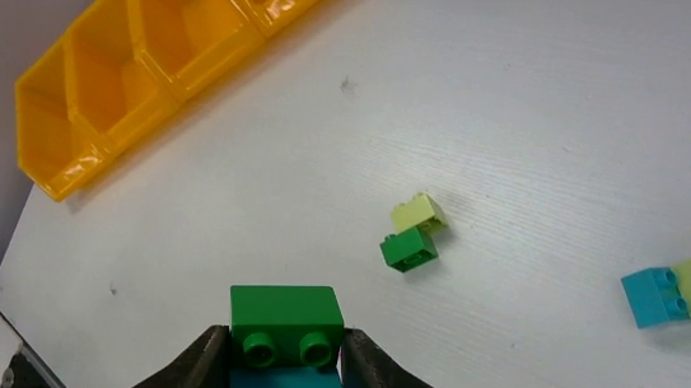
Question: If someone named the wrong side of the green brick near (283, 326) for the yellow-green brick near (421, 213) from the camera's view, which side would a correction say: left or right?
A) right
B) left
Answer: A)

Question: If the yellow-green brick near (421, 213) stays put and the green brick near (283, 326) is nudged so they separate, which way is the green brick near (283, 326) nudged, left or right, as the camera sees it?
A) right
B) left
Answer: B)

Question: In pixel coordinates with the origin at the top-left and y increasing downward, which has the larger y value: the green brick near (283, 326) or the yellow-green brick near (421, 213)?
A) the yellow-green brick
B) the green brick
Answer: B)

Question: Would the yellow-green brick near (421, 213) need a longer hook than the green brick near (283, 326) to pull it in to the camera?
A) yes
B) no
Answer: A)

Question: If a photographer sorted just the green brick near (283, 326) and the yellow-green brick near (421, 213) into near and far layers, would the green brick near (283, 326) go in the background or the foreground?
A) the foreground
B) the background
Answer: A)

